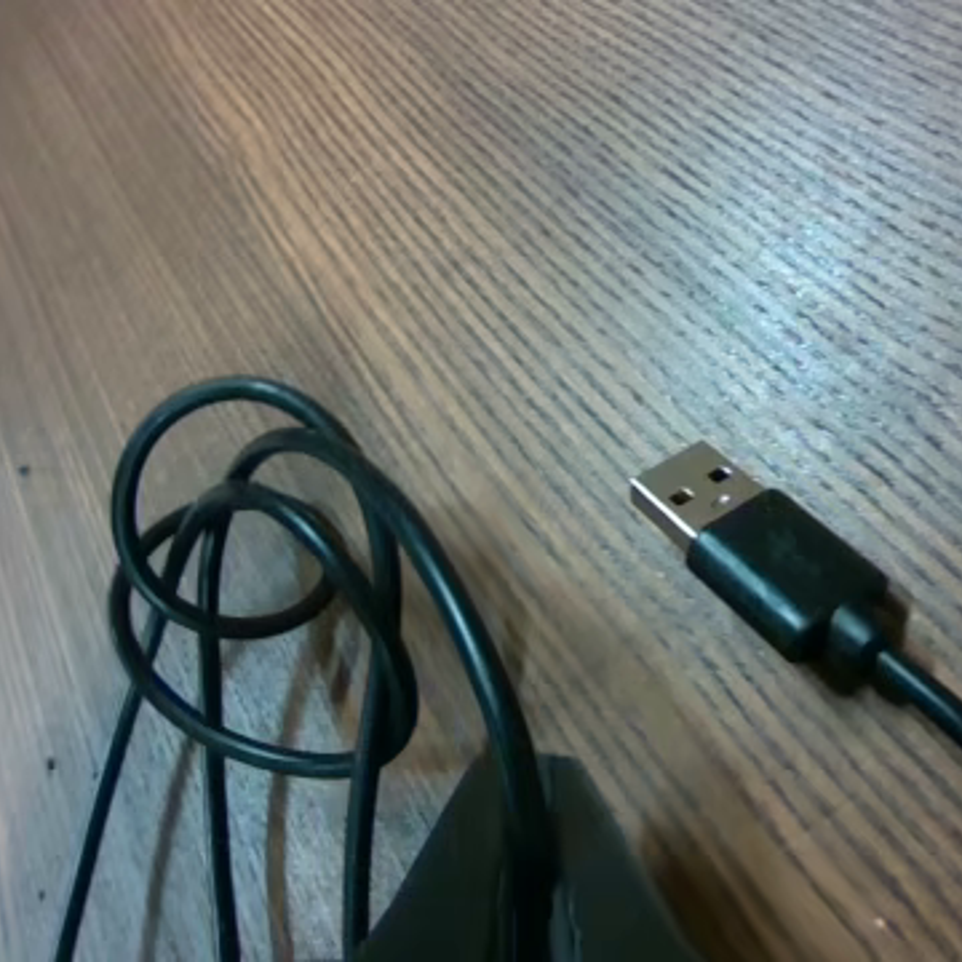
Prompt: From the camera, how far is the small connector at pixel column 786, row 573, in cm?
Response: 9.9

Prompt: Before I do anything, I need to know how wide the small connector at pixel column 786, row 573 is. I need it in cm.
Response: 1.4

